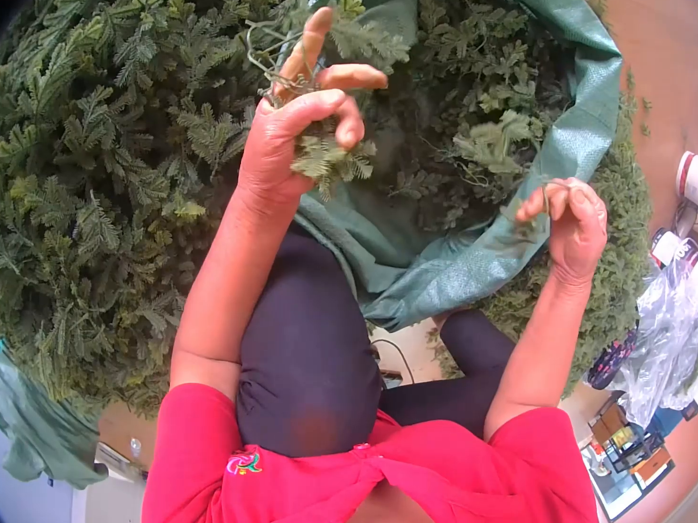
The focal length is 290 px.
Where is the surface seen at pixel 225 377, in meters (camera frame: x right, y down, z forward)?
(-0.122, 0.110, 0.249)

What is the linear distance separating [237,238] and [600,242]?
33.3cm

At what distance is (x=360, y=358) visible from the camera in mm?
228

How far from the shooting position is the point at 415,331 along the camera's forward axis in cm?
83.8

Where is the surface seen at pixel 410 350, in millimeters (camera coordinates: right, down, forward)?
(189, 278, 870)

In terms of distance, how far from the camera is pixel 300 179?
23.2 centimetres

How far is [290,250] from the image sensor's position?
1.094 ft

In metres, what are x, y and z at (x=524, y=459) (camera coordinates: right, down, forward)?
(0.158, 0.183, 0.186)

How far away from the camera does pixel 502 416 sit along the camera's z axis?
0.966 feet

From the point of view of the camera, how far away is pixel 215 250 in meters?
0.246

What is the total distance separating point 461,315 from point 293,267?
0.360 meters

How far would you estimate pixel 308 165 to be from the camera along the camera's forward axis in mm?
184

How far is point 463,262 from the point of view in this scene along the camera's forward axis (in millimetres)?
497

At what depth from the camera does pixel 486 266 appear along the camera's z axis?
461 mm
